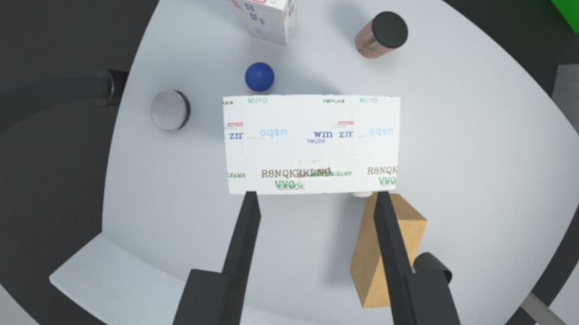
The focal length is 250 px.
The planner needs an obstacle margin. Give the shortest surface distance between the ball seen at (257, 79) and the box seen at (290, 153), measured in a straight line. approximately 10 mm
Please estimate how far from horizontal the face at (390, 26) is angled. approximately 0 degrees
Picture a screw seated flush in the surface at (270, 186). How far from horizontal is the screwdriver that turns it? approximately 90 degrees
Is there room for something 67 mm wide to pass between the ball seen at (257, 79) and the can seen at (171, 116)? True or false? true
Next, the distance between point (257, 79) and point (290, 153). approximately 227 mm
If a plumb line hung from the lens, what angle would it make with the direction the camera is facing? approximately 14 degrees
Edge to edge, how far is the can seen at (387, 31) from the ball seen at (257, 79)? approximately 172 mm
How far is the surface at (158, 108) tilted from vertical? approximately 90 degrees
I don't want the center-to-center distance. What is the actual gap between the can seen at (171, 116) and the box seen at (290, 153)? approximately 142 mm
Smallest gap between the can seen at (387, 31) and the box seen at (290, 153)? approximately 90 mm
